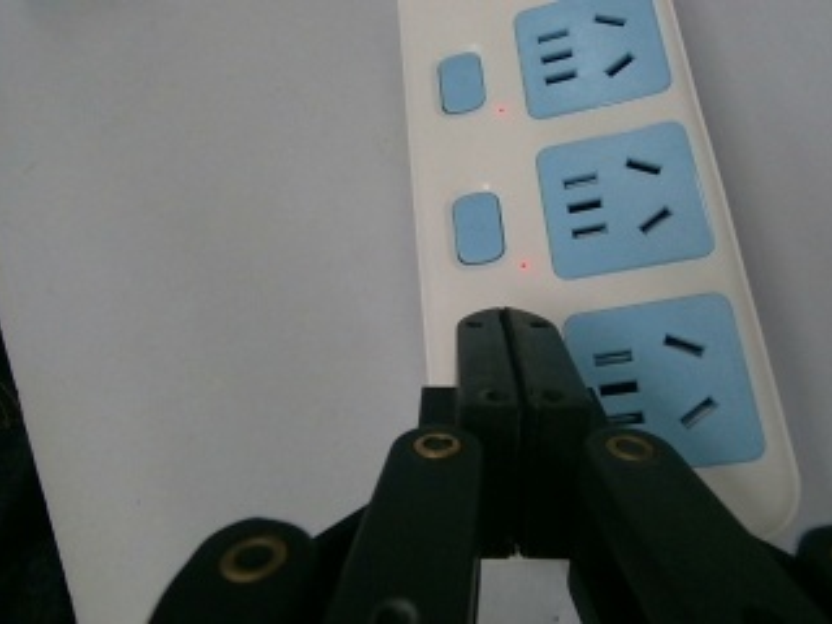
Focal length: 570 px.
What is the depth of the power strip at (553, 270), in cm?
12.2
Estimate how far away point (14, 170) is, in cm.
22.4
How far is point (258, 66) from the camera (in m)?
0.204
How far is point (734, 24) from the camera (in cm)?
16.0
